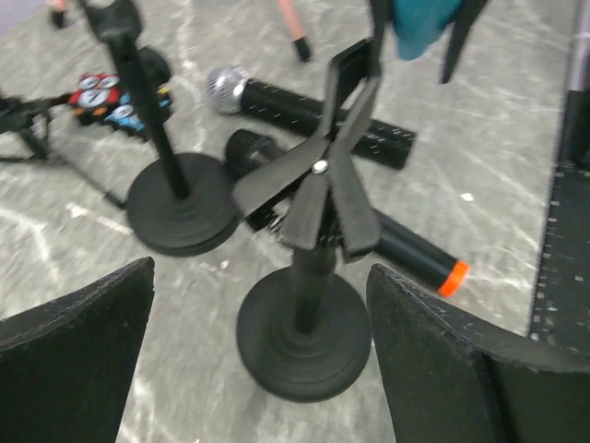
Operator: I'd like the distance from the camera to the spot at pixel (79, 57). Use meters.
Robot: ~0.502m
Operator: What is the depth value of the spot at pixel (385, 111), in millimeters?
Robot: ~458mm
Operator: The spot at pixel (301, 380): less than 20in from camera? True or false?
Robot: True
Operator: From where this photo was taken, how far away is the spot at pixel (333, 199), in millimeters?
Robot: ~133mm
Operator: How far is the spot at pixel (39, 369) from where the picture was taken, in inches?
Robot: ~3.0in
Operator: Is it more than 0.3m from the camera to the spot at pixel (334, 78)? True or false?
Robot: False
